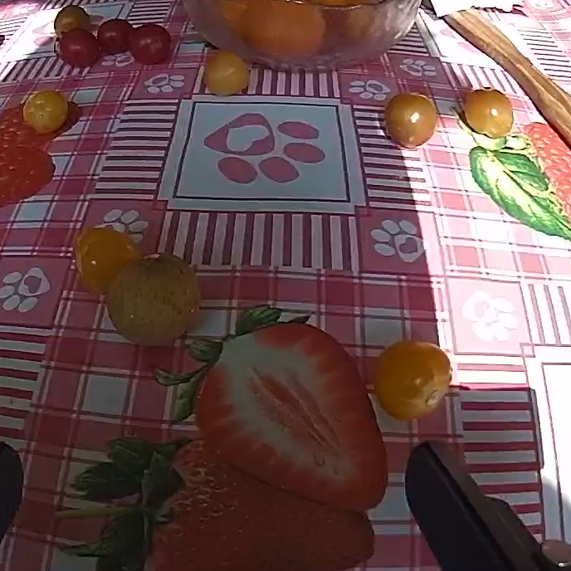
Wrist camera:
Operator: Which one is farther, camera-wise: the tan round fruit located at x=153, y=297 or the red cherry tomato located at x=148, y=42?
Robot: the red cherry tomato
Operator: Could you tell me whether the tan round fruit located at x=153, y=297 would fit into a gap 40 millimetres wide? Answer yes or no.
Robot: Yes.
